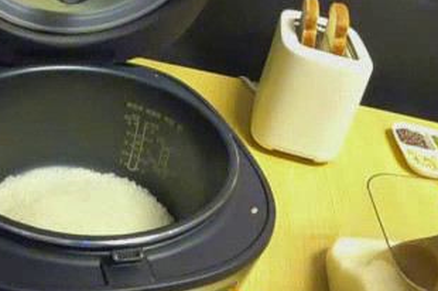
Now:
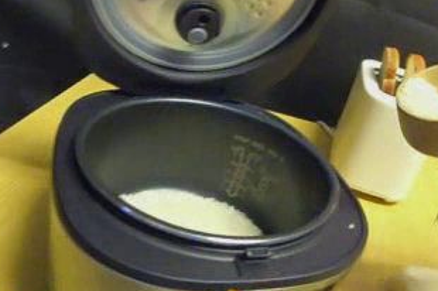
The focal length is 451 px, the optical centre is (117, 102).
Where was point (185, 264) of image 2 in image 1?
[44, 272]
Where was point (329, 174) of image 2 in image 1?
[230, 145]
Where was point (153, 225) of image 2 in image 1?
[4, 227]
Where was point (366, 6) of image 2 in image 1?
out of view
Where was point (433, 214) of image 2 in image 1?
[364, 178]
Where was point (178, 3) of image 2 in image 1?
out of view
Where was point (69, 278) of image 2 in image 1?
out of view
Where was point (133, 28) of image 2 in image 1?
out of view
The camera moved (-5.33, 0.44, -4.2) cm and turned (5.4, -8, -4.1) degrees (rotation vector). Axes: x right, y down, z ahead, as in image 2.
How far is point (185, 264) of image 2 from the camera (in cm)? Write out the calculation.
Same point in image 1: (44, 272)
Lens distortion: too large to triangulate
Depth by eye ≈ 23.8 cm
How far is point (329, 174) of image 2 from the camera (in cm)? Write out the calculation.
Same point in image 1: (230, 145)
Lens distortion: too large to triangulate
Depth by eye ≈ 32.7 cm
